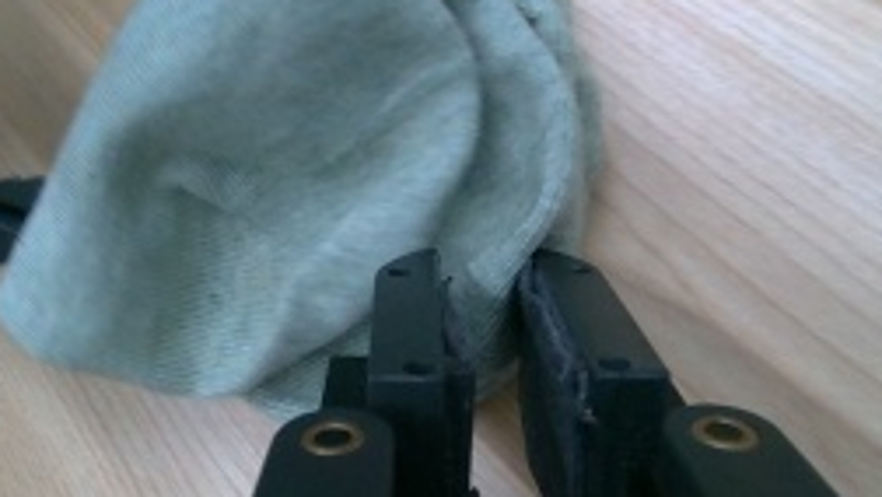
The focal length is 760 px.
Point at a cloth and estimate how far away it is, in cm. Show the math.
Location: (309, 134)
Edge pixels: (102, 65), (524, 261)
Size in the image = sqrt((524 - 102)**2 + (261 - 65)**2) = 465 px
Physical size ~ 5.8 cm
Distance from the camera = focal length * physical size / size in the image = 760 * 5.8 / 465 = 9.5 cm
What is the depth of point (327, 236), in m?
0.096
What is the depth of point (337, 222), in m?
0.096
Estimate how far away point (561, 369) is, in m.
0.071
